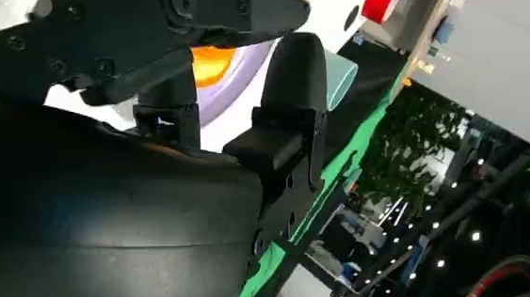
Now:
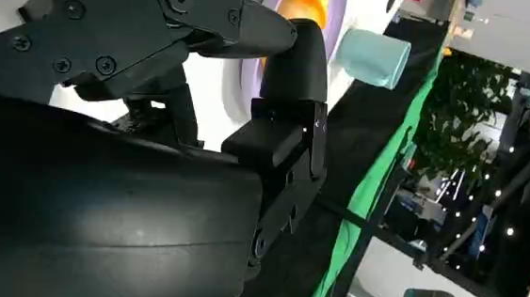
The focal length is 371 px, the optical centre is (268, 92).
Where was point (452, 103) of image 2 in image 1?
[405, 133]
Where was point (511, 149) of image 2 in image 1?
[454, 185]
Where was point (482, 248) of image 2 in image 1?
[413, 276]
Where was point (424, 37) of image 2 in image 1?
[384, 63]
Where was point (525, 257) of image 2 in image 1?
[450, 290]
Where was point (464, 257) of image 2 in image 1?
[395, 283]
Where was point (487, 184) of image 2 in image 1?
[426, 216]
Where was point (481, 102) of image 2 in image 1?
[432, 136]
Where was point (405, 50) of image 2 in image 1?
[350, 70]
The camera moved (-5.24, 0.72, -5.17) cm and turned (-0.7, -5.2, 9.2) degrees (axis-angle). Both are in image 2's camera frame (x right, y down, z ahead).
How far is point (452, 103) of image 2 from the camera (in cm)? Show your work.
Match in image 1: (405, 133)
Lens distortion: small
With the camera's turn undone = (405, 133) rotated by (0.7, 5.2, -9.2) degrees = (449, 104)
Disparity in x = 449 - 452 = -3 px, too small to triangulate
Depth by eye ≈ 398.3 cm
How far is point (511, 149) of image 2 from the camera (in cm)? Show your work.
Match in image 1: (454, 185)
Lens distortion: small
With the camera's turn undone = (454, 185) rotated by (0.7, 5.2, -9.2) degrees = (511, 150)
Disparity in y = 150 - 149 = 1 px, too small to triangulate
Depth by eye ≈ 485.9 cm
